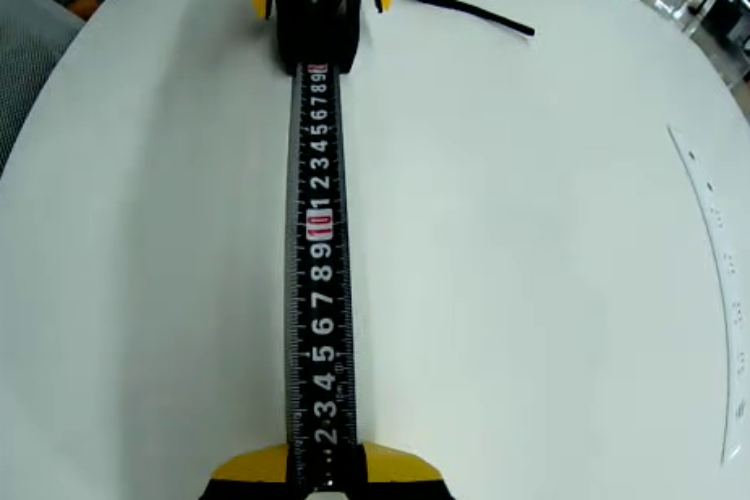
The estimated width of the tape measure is 2.2 cm.
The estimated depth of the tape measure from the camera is 11.9 cm.
